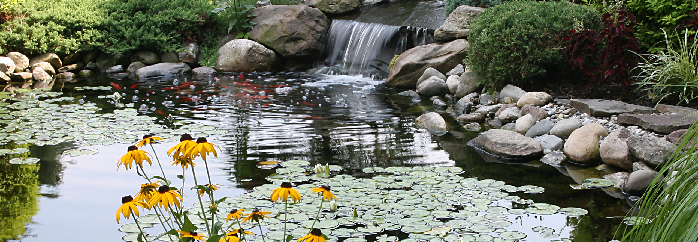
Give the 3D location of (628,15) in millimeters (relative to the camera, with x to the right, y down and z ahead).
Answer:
(2493, -937, 6436)

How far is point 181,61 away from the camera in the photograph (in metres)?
10.3

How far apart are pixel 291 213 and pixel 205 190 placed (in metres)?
2.18

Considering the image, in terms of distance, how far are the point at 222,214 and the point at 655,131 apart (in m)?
3.27

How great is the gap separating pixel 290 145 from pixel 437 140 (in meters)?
1.25

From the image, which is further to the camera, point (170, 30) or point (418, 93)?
point (170, 30)

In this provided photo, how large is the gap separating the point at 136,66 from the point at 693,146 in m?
8.70

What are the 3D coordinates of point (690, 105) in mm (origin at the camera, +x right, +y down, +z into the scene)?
(2866, -134, 6023)

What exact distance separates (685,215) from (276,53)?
8.38m

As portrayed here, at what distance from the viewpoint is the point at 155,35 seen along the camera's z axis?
10275 millimetres

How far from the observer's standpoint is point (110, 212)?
15.1ft

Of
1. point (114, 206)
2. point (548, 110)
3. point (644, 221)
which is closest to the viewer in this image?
point (644, 221)

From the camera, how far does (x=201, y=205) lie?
218 cm

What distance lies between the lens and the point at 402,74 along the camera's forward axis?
8.78 m

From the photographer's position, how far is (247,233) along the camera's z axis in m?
2.65

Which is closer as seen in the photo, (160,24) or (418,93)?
(418,93)

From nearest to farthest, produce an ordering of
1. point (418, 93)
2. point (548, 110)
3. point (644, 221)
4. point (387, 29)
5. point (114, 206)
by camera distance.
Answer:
point (644, 221)
point (114, 206)
point (548, 110)
point (418, 93)
point (387, 29)

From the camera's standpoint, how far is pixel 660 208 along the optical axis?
2.69 m

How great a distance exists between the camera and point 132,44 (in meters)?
10.1

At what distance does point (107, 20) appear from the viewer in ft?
33.2

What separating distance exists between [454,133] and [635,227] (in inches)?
145

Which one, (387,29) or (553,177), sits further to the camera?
(387,29)

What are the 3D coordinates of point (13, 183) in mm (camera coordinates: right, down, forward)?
(-2305, 430, 5159)
